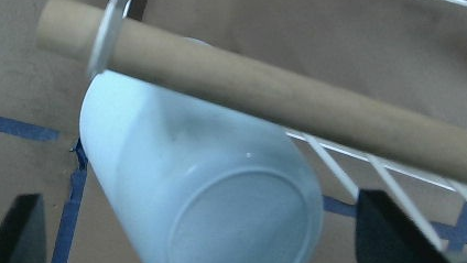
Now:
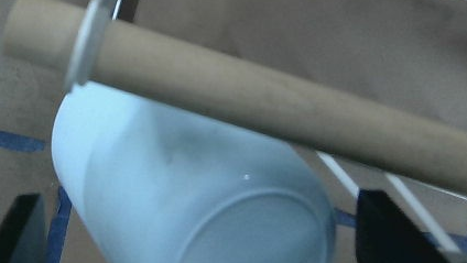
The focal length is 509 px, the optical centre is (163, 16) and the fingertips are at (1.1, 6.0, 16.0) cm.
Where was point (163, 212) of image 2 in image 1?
[166, 182]
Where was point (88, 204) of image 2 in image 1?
[106, 173]
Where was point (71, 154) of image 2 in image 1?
[94, 131]
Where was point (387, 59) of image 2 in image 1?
[378, 58]
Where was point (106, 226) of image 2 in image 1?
[119, 192]
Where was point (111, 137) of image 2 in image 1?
[126, 118]
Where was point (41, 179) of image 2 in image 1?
[54, 166]
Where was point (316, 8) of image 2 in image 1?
[312, 9]
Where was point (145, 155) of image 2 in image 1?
[154, 134]
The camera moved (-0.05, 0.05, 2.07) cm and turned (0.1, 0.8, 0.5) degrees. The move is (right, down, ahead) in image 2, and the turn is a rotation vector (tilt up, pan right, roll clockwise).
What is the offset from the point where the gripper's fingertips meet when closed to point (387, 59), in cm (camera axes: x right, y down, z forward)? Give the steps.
Match in image 1: (378, 58)
Lens distortion: small
Without the rotation = (378, 58) rotated by (-0.1, -0.8, -0.5) degrees = (370, 57)
Disparity in x = 370 - 387 = -17 px
Pixels from centre = 370 - 163 = 207 px
Depth = (focal length · move right - pixels from centre · move ahead) / disparity = (509 · (-0.05) - 207 · 2.07) / (-17) = (-25.45 - 428.49) / (-17) = -453.94 / (-17) = 26.7 cm
Right of the camera = (x - centre x) · depth / focal length = (387 - 163) · 26.7 / 509 = 11.8 cm
Down from the camera = (y - centre y) · depth / focal length = (59 - 16) · 26.7 / 509 = 2.3 cm
Offset = (right, down, depth) - fingertips = (11.8, 2.3, 26.7) - (1.1, 6.0, 16.0) = (10.7, -3.7, 10.7) cm
If I closed now, would that point be between the fingertips? no
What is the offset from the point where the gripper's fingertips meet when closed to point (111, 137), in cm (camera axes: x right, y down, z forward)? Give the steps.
Match in image 1: (126, 118)
Lens distortion: small, but the shift is too small to rely on once the turn is undone
Depth by eye ≈ 15.8 cm
Right of the camera = (x - centre x) · depth / focal length = (111 - 163) · 15.8 / 509 = -1.6 cm
Down from the camera = (y - centre y) · depth / focal length = (137 - 16) · 15.8 / 509 = 3.8 cm
Offset = (right, down, depth) - fingertips = (-1.6, 3.8, 15.8) - (1.1, 6.0, 16.0) = (-2.7, -2.2, -0.2) cm
If I closed now, would that point be between the fingertips? no
